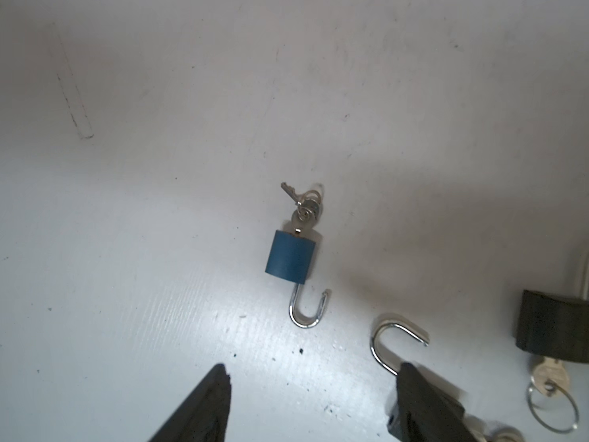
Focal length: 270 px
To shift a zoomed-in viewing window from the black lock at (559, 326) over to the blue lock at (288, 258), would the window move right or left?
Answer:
Left.
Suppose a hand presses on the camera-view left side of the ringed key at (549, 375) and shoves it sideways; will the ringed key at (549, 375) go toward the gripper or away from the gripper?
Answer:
Away from the gripper.
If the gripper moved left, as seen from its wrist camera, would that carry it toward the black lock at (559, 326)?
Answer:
No.
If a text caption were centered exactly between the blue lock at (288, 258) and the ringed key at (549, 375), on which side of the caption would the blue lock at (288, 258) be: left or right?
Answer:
Left.
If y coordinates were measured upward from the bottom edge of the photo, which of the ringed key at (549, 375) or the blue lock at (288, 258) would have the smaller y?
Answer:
The ringed key.
